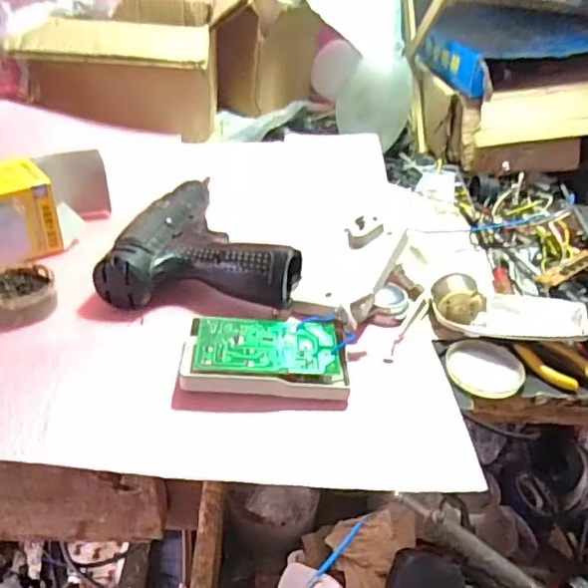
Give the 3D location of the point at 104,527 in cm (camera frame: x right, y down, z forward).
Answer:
(-16.6, 20.4, 49.7)

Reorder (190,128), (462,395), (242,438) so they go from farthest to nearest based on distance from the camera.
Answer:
1. (190,128)
2. (462,395)
3. (242,438)

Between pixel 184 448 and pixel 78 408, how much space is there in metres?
0.075

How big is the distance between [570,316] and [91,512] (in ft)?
1.385

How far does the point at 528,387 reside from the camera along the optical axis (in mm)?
414

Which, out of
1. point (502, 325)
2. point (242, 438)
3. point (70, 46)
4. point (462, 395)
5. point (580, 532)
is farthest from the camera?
point (70, 46)

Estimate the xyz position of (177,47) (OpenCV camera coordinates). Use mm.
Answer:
(-123, -261, 604)

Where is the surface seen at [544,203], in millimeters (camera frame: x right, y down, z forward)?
(260, -94, 592)

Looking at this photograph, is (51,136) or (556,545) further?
(51,136)

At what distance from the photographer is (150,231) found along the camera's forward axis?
0.459 metres

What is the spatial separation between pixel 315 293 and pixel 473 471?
179 mm

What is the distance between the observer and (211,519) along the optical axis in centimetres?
40.9

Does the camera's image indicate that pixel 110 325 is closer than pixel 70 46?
Yes

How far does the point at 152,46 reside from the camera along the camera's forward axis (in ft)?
1.958

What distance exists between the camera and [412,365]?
16.54 inches

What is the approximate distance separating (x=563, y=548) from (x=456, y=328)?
210mm

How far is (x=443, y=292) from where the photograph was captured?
18.26 inches

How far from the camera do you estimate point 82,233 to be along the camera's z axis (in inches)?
20.72

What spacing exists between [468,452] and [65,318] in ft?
0.989

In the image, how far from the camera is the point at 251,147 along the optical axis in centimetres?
64.1

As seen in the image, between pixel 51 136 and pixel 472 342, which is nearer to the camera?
pixel 472 342

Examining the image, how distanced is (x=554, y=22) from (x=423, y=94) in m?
0.171

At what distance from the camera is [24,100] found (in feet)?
2.037
